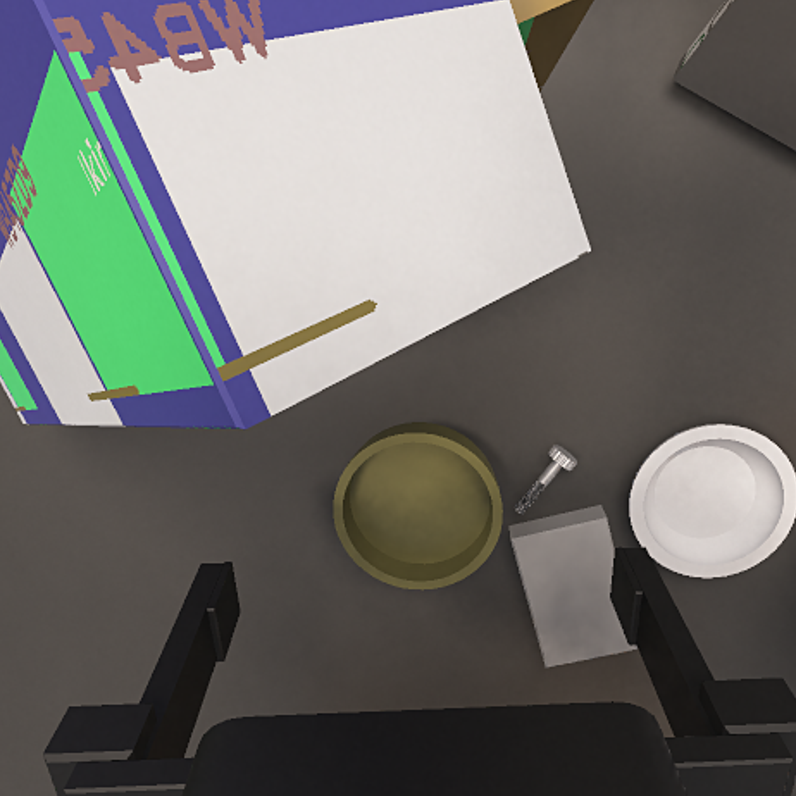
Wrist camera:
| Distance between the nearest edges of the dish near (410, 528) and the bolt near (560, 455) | 0.5 centimeters |
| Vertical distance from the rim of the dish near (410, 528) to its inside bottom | 1.1 centimeters |
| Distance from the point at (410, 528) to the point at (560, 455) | 5.8 centimeters |
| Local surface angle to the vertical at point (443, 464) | 90° |
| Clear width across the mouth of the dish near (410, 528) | 5.0 centimeters |
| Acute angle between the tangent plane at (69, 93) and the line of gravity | 43° |
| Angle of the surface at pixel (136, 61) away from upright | 48° |
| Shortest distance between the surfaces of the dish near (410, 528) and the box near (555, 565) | 0.5 centimeters |
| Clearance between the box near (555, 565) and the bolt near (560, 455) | 0.5 centimeters |
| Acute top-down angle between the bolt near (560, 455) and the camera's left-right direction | 55° |
